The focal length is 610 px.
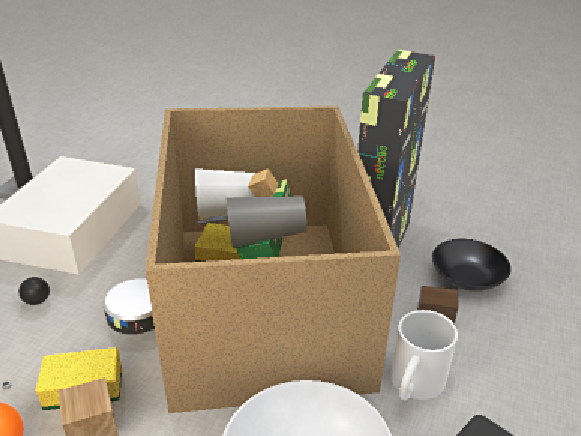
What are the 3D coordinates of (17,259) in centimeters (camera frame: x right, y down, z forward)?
(-41.6, 6.4, 96.1)

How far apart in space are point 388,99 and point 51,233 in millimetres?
519

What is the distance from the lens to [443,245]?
97.1 centimetres

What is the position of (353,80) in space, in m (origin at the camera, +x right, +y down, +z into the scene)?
(0.169, -0.365, 1.628)

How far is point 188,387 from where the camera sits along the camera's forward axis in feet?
2.33

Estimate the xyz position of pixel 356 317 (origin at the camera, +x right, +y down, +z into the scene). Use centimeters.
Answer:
(7.5, 11.2, 67.8)

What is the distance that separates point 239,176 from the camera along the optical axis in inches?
34.10

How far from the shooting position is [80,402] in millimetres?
682

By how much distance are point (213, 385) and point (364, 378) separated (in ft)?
0.59

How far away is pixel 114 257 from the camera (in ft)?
3.21

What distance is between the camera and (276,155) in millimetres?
974

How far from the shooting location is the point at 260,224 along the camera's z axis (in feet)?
2.56

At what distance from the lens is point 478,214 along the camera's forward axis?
1.10 m

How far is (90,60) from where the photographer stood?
168.6cm
